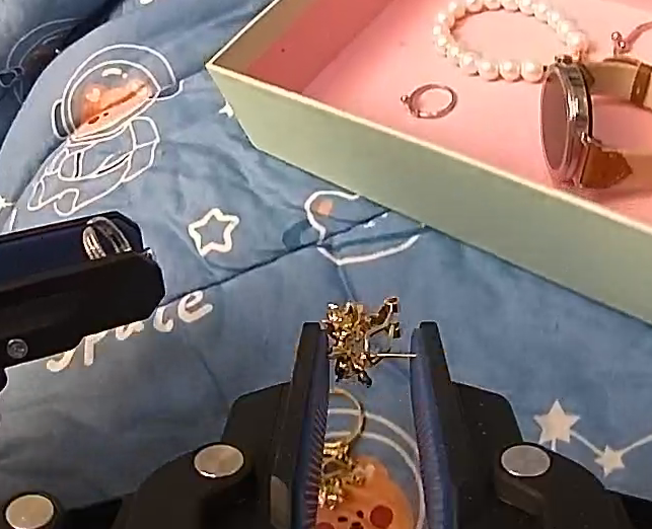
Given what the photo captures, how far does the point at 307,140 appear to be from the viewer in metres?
0.231

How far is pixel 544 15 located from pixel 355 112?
99mm

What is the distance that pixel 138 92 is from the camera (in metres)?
0.314

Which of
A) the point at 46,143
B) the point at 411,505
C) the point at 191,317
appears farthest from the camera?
the point at 46,143

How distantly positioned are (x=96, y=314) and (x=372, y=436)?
0.092 m

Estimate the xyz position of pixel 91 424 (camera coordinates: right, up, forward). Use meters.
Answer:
(-0.087, -0.061, 0.216)

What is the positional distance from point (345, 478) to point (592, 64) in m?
0.171

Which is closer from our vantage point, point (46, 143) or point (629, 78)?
point (629, 78)

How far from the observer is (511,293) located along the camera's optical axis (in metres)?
0.198

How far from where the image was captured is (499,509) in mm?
78

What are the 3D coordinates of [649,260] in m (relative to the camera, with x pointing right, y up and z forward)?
(0.085, -0.001, 0.150)

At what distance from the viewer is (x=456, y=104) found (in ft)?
0.822

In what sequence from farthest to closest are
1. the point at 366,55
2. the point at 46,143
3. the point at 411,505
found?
the point at 46,143 → the point at 366,55 → the point at 411,505

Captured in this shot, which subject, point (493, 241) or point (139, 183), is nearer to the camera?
point (493, 241)

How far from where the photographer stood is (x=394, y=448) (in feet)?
0.601

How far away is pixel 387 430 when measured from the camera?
187mm

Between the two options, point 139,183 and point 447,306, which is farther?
point 139,183

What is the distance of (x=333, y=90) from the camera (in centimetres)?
27.9

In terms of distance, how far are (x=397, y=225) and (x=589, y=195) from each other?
71mm

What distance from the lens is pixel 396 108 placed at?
260 mm

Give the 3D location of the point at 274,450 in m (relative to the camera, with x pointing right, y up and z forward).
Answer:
(-0.008, -0.028, 0.089)

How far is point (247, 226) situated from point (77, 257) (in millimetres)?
100

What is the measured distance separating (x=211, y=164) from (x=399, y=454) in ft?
0.505
